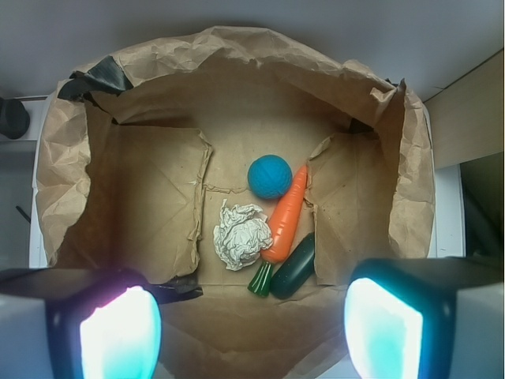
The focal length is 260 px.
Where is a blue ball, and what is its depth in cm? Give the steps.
Pixel: (271, 175)
Endpoints: (247, 176), (292, 176)
Size in pixels = 292 - 247 = 45 px
Actual size ≈ 3.9 cm
Depth = focal length · actual size / size in pixels = 260 · 3.9 / 45 = 22.5 cm
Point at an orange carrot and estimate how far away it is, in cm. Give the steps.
Pixel: (286, 215)
Endpoints: (261, 295), (300, 168)
Size in pixels = √((300 - 261)² + (295 - 168)²) = 133 px
Actual size ≈ 12.3 cm
Depth = focal length · actual size / size in pixels = 260 · 12.3 / 133 = 24.0 cm
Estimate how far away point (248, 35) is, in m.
0.165
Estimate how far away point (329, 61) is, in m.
0.161
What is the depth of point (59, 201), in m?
0.142
